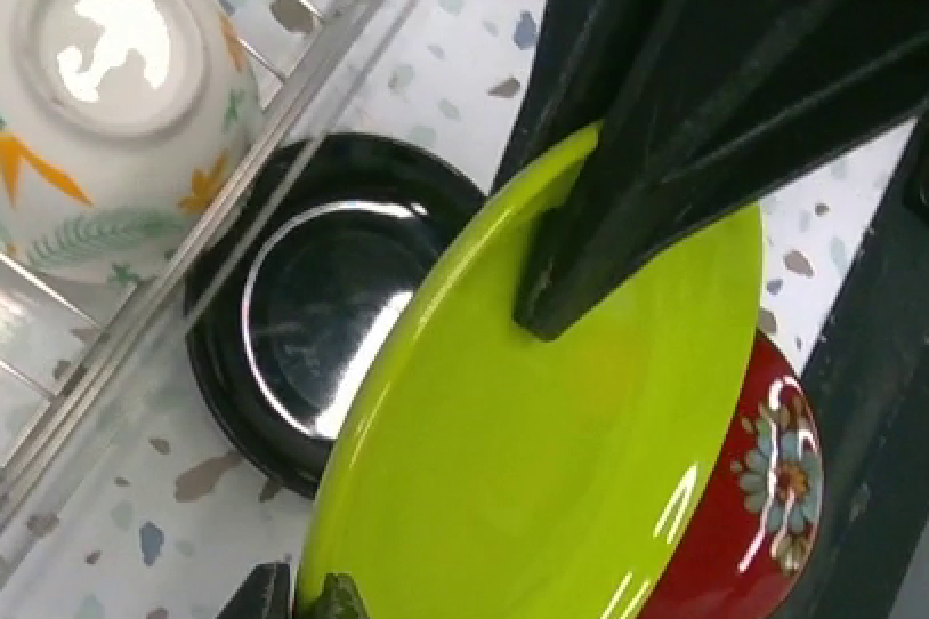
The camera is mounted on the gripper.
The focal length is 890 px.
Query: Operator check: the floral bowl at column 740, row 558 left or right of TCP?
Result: Pretty sure it's right.
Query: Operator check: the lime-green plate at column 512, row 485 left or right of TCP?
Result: Pretty sure it's right.
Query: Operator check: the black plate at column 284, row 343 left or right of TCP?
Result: Pretty sure it's left.
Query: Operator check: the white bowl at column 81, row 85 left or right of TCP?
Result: Pretty sure it's left.
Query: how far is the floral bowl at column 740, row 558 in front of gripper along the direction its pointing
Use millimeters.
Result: Something like 158 mm.
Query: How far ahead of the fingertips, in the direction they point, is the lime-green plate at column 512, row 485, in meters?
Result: 0.039 m ahead.
